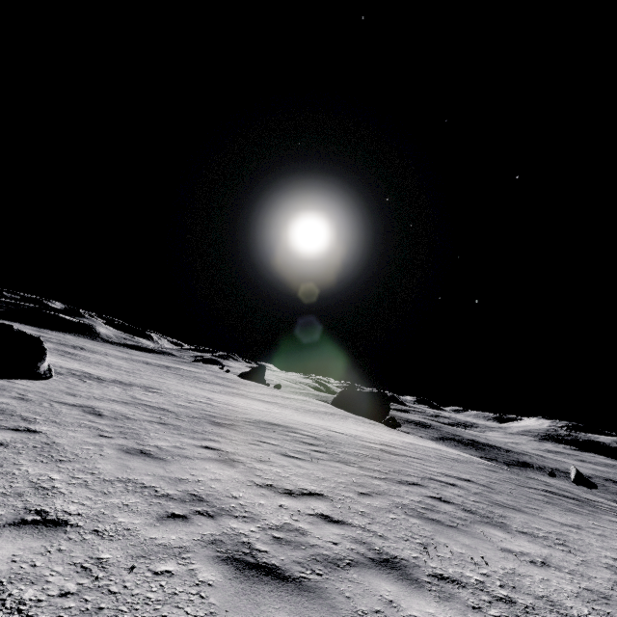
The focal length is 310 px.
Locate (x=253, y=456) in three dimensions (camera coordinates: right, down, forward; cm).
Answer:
(-142, 378, 788)

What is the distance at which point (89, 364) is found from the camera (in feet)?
102

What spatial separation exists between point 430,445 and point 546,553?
71.8ft

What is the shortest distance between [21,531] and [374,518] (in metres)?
4.78

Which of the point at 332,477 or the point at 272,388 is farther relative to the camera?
the point at 272,388

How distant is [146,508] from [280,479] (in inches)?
117

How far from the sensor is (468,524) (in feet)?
20.0

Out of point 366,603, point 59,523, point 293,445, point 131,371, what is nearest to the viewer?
point 366,603

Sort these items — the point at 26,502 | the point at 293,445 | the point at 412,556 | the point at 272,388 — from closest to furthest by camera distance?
the point at 26,502, the point at 412,556, the point at 293,445, the point at 272,388

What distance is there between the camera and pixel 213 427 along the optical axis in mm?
11070

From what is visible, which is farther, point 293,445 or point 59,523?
point 293,445

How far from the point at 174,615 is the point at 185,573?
21.2 inches

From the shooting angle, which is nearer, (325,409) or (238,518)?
(238,518)

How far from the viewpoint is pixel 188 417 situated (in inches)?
479

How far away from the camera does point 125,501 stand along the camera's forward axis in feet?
13.2

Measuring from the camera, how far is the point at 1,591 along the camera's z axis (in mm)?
2275

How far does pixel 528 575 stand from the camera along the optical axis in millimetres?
4414

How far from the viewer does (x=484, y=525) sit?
6.30 meters

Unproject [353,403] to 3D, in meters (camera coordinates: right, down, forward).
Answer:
(8.99, 19.05, 61.88)

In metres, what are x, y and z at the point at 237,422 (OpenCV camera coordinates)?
(-3.09, 4.99, 13.47)

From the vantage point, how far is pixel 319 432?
1584 cm

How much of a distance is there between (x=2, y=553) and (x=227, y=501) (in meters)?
2.61

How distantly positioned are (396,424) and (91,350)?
56.5 meters
